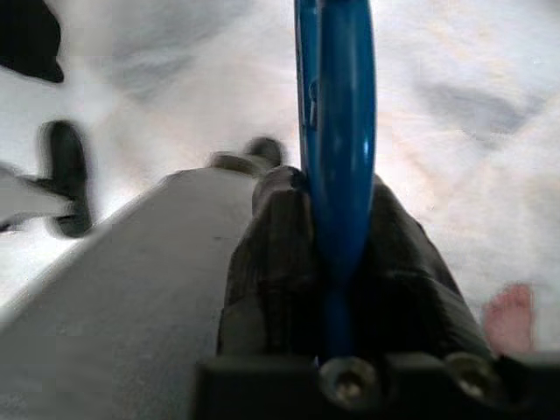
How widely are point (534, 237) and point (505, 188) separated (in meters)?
0.10

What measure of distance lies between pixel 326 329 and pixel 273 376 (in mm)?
13

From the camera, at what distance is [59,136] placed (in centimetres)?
56.0

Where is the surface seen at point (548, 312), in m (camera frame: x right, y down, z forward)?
(0.488, 0.200, 0.647)

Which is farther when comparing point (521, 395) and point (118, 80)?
point (118, 80)

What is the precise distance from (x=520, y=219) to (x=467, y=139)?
0.17m

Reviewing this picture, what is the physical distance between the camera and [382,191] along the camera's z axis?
0.08 m

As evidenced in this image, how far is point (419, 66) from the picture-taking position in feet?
1.81

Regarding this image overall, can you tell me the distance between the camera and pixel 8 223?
43.1 centimetres

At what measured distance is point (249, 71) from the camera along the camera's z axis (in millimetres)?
559

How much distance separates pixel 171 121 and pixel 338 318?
1.866 feet

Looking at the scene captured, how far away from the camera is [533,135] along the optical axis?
22.25 inches

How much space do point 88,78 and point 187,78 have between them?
160 millimetres

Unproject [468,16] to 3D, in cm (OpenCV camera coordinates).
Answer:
(28.4, -28.5, 53.7)

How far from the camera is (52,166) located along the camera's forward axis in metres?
0.55

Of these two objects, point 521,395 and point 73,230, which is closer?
point 521,395

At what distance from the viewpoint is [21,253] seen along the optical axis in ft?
2.07

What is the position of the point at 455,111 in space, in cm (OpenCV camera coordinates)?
(27.7, -14.7, 56.3)

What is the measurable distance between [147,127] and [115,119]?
2.14 inches

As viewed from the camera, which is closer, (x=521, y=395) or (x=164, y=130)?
(x=521, y=395)

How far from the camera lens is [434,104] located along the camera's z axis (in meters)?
0.56
